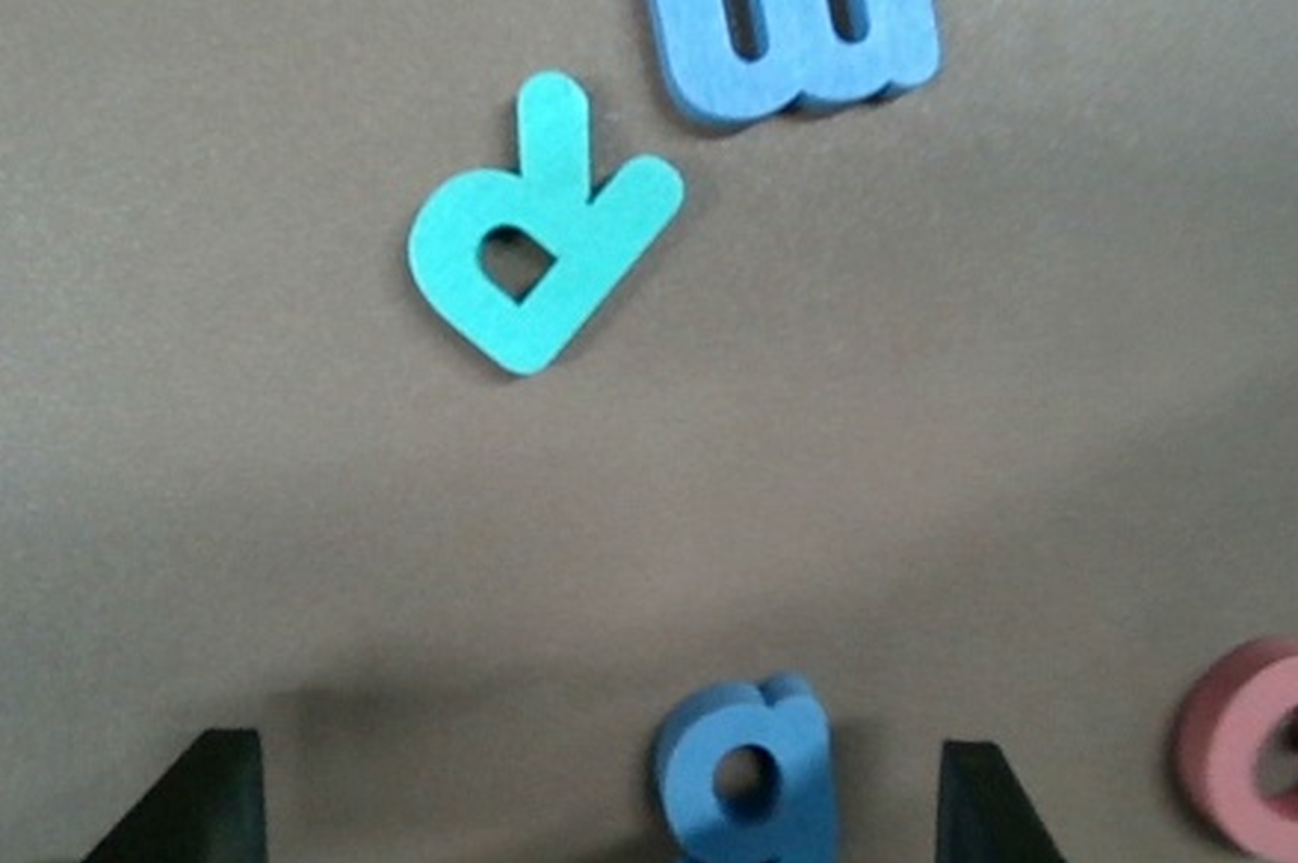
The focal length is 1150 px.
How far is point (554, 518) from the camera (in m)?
0.158
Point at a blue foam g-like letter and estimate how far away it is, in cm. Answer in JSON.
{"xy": [761, 852], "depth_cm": 15.8}
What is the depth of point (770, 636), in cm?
16.4
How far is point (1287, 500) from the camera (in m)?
0.174
